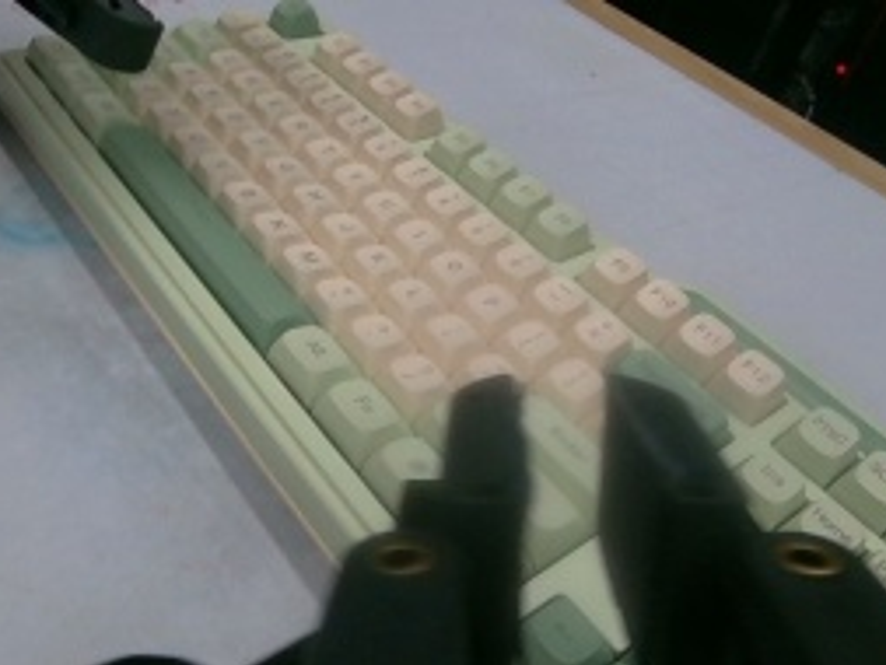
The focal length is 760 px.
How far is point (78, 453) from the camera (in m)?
0.199
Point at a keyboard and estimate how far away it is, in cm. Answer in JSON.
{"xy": [358, 267], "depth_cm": 23.2}
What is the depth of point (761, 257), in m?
0.352
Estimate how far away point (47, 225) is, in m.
0.259
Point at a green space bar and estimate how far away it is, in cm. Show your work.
Pixel: (267, 309)
Edge pixels: (179, 251), (222, 215)
Apparent span = √((222 - 179)² + (251 - 215)²) = 56 px
Actual span ≈ 1.7 cm
Distance = focal length × actual span / apparent span = 760 × 1.7 / 56 = 23.1 cm
